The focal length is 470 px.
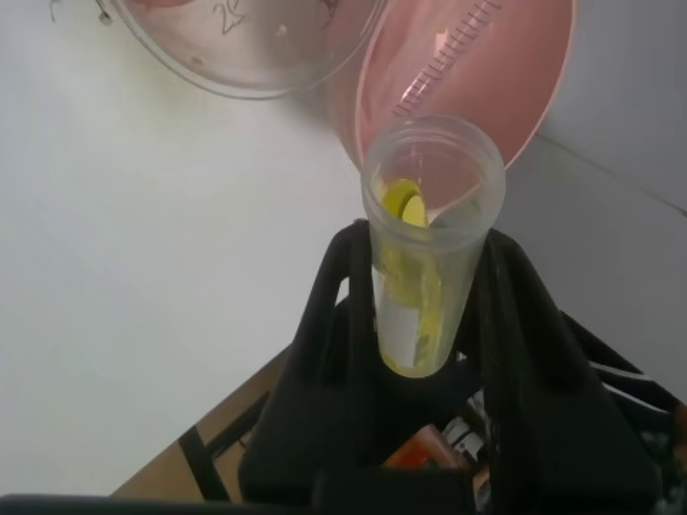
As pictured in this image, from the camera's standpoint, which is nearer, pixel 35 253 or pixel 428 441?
pixel 35 253

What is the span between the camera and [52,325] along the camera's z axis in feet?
0.864

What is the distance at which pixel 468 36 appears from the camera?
10.85 inches

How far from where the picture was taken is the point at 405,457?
783 mm

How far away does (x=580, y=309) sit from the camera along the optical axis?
2.027 ft

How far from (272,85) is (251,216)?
8.1 centimetres

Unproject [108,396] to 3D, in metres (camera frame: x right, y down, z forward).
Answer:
(-0.153, 0.091, 0.315)

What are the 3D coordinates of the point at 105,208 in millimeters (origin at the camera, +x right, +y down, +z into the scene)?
(-117, -24, 241)

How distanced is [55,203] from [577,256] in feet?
1.689

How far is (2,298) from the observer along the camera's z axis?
24.0 centimetres

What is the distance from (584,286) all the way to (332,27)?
0.474 m

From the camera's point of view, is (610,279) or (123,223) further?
(610,279)

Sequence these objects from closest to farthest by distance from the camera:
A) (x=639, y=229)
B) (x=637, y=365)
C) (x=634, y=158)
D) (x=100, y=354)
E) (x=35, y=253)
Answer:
1. (x=35, y=253)
2. (x=100, y=354)
3. (x=634, y=158)
4. (x=639, y=229)
5. (x=637, y=365)

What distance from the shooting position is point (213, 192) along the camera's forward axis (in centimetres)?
27.0

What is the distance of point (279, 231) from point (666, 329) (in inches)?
17.11

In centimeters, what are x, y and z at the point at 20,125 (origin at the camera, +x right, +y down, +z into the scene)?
(-13.2, -5.4, 20.2)

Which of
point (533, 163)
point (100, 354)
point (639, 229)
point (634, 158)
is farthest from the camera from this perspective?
point (533, 163)

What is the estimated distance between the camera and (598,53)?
1.039ft

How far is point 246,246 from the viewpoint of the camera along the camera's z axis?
1.006 feet

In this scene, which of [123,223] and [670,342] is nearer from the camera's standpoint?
[123,223]

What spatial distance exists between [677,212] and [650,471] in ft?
1.223

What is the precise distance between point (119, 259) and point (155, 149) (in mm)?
66

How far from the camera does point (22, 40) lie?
0.187 m
